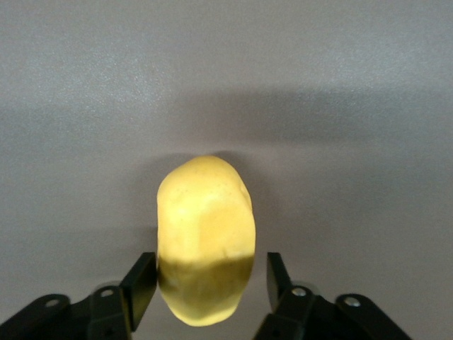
### What's the physical length of the small oblong yellow potato (cm)? Digits only.
8.9

### Guess how far the small oblong yellow potato is from the lens. Report lengths in cm. Digits only.
13.3

### Before the grasp: does the small oblong yellow potato fit within a 2.3 cm grip aperture? Answer yes or no.
No

